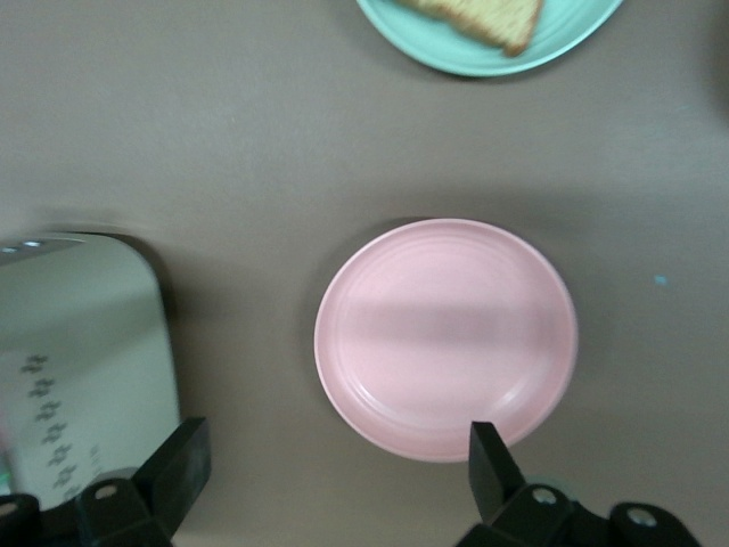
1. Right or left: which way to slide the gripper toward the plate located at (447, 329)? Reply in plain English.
The plate located at (447, 329) lies to the gripper's right.
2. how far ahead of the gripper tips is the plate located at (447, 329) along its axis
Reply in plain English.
Along where the gripper points, the separation between its tips and the plate located at (447, 329) is 7.6 inches.
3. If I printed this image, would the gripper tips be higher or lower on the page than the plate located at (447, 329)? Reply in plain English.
The gripper tips are lower in the image.
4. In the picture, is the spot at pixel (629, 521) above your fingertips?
No.
